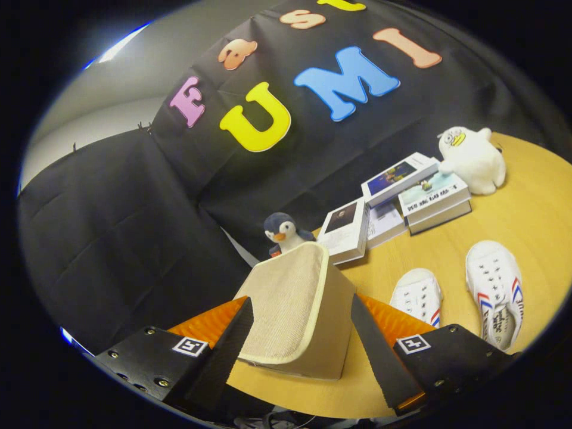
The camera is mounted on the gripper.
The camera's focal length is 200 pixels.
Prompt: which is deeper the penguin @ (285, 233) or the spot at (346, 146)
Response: spot at (346, 146)

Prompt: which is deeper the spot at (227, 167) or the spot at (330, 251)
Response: spot at (227, 167)

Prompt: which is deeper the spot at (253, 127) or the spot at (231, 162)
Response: spot at (231, 162)

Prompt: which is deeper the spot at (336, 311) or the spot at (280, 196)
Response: spot at (280, 196)

